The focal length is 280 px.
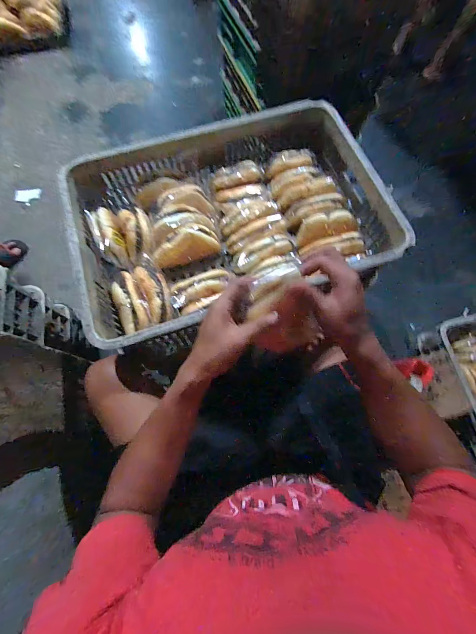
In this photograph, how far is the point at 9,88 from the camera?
1413mm

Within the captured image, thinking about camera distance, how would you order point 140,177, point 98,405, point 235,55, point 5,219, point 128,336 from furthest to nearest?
point 5,219 > point 235,55 > point 140,177 > point 98,405 > point 128,336

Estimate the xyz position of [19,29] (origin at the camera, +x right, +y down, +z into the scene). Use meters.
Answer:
(-1.158, -1.526, 1.463)

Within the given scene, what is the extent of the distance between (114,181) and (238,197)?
28.1 centimetres

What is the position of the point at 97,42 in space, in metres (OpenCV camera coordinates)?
(-0.810, -1.582, 1.587)

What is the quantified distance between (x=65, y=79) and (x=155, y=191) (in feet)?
4.799

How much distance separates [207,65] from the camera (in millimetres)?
1446

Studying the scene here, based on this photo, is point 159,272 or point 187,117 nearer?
point 159,272

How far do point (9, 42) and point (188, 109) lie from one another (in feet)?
3.308

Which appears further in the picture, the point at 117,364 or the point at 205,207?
the point at 205,207

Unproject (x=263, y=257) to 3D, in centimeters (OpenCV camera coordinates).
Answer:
(5.4, -12.3, 57.3)

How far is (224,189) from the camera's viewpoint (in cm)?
64.0

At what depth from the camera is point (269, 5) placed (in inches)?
31.99

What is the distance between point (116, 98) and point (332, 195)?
1.439m

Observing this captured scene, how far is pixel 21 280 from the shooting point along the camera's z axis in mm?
1006

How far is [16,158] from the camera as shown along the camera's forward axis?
132.0cm

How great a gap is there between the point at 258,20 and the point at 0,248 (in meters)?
1.188

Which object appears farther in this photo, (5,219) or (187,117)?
(187,117)

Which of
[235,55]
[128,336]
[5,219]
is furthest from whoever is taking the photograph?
[5,219]

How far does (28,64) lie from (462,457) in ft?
7.789

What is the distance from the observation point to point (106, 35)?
63.45 inches

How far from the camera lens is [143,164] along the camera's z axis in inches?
24.25

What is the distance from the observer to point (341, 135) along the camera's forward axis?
60.6cm
